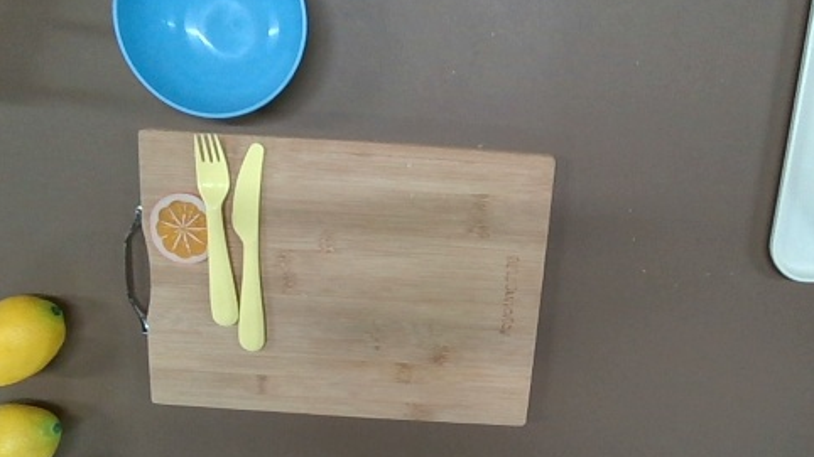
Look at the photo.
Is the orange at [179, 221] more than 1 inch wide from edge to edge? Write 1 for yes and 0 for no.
1
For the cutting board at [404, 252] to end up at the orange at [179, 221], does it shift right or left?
Left
